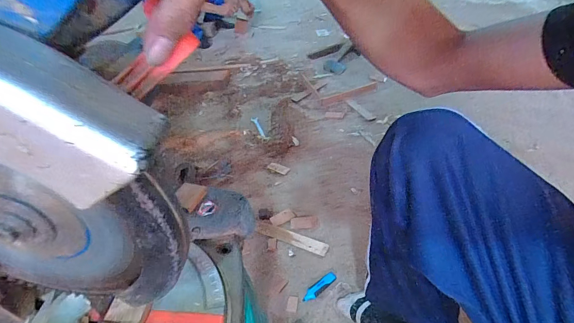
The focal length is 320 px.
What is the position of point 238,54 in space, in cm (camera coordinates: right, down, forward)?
(-29.4, -64.4, 195.9)

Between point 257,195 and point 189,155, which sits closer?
point 257,195

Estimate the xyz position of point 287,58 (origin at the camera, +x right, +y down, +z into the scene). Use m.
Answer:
(-0.002, -0.595, 1.880)

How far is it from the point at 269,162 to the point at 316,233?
36.8 centimetres

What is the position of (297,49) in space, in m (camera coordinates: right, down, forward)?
(0.063, -0.677, 1.975)

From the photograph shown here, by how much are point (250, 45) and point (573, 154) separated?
167.9 cm

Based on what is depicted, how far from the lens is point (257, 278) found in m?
0.823

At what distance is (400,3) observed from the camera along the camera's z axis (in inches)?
12.14

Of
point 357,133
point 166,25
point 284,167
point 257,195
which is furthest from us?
point 357,133

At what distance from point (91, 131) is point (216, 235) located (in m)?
0.273

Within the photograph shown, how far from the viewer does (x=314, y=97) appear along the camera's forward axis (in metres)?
1.508

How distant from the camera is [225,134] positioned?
4.503ft

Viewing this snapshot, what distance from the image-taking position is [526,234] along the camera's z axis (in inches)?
15.16

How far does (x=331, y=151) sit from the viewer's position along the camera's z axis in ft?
3.980

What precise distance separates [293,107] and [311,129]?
19.0 centimetres

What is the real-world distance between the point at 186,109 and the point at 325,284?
1031mm

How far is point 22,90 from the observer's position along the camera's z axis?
12.1 centimetres

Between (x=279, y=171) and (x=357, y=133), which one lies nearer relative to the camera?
(x=279, y=171)

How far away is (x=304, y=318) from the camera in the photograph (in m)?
0.730

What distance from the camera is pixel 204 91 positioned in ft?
5.115

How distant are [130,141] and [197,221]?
0.269 m

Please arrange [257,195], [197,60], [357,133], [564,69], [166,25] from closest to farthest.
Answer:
1. [166,25]
2. [564,69]
3. [257,195]
4. [357,133]
5. [197,60]

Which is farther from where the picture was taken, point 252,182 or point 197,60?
point 197,60
